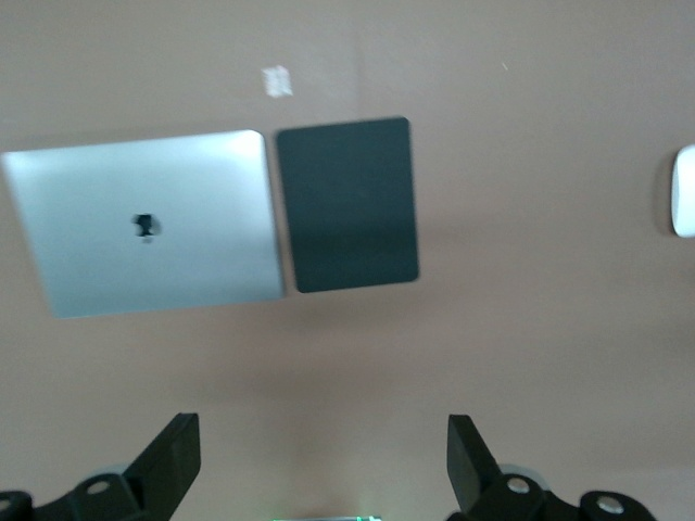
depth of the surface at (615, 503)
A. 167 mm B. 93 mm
B.

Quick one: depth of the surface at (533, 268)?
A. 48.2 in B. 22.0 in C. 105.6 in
B.

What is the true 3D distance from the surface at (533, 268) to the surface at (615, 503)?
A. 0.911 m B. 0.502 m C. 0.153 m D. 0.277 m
B.

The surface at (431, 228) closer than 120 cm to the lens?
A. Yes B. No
A.

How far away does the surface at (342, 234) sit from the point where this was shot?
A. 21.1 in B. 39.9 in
A.

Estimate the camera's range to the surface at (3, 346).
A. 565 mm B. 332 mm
A.

